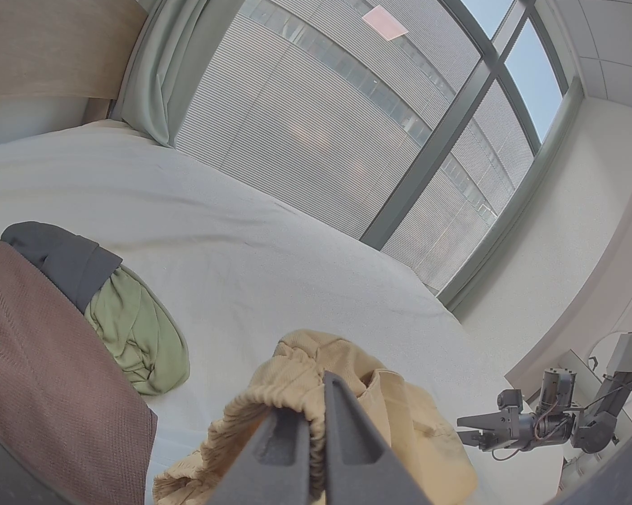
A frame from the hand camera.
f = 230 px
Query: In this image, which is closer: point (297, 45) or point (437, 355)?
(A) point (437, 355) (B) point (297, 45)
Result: A
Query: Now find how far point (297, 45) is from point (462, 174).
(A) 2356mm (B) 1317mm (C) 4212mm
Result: B
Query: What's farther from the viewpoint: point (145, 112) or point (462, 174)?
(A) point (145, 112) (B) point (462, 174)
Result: B
